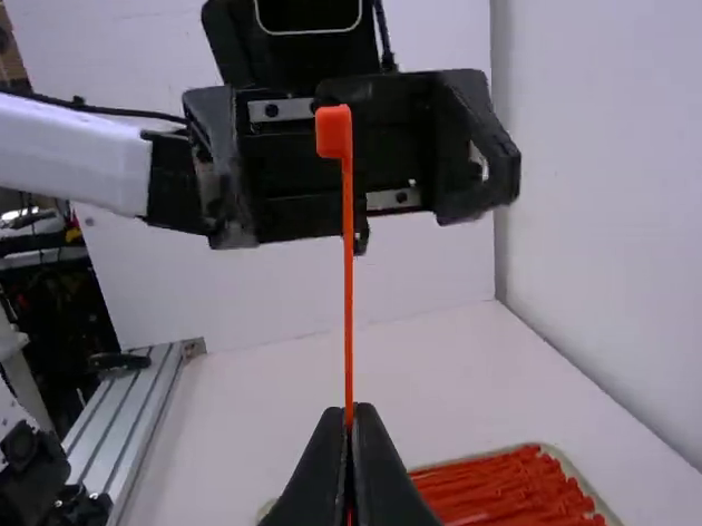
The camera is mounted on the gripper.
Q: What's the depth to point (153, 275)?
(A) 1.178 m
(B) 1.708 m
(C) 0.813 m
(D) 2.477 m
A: C
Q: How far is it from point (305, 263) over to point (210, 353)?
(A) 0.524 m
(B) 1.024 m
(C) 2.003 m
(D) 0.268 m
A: D
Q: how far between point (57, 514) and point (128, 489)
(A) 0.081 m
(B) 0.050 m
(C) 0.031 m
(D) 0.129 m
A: A
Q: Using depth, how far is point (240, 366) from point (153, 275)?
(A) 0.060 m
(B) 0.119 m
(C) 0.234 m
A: C
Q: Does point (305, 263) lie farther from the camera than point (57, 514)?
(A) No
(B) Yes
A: B
